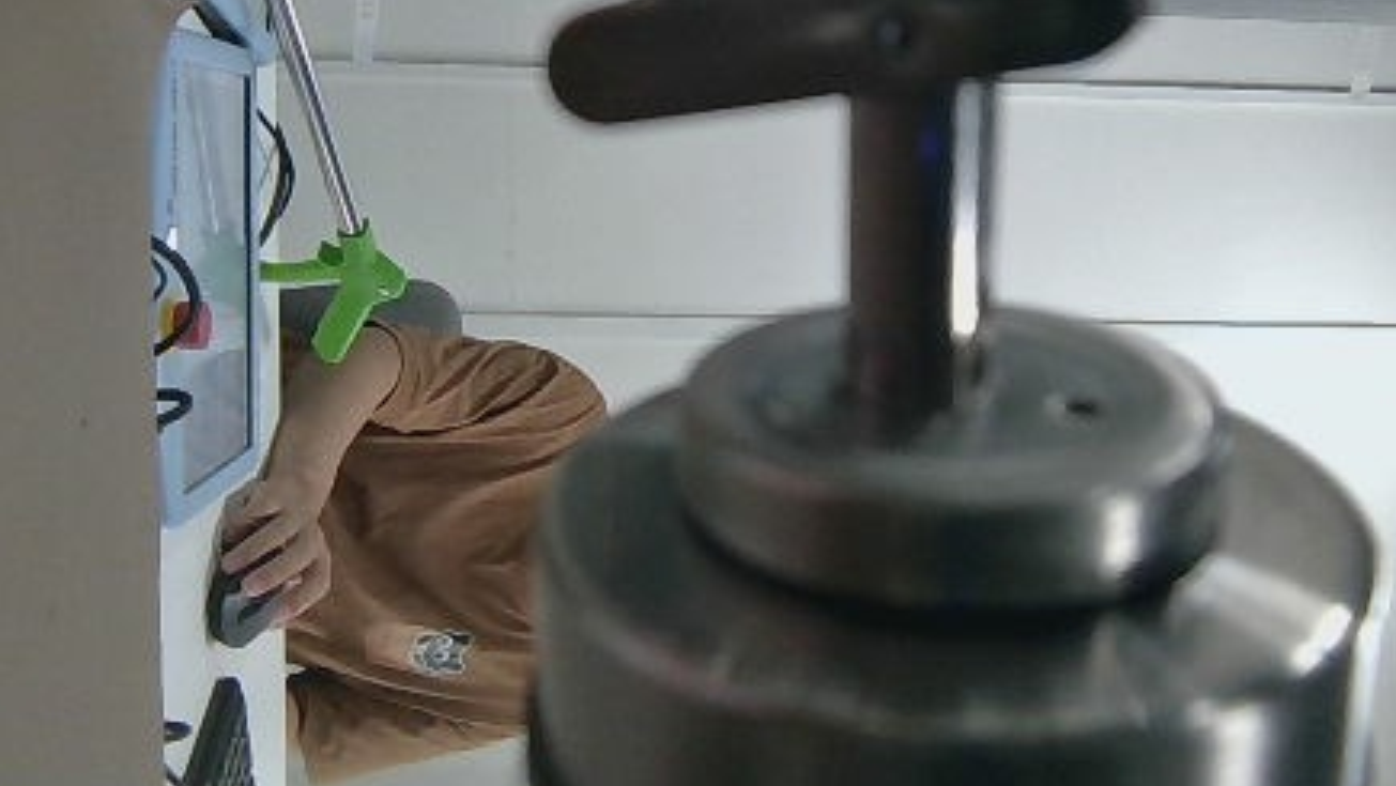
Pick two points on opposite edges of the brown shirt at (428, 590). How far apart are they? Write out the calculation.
Actual span ≈ 48.7 cm
Edges: (383, 765), (494, 343)
Span in the image = √((494 - 383)² + (765 - 343)²) = 436 px
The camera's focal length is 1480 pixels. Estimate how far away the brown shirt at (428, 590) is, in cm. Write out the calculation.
Distance from the camera = focal length × actual span / span in the image = 1480 × 48.7 / 436 = 165.3 cm
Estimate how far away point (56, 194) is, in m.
0.487
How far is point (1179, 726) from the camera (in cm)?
14.8
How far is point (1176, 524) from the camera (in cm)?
16.1
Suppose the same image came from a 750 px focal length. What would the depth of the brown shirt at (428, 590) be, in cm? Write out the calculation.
Distance from the camera = focal length × actual span / span in the image = 750 × 48.7 / 436 = 83.8 cm
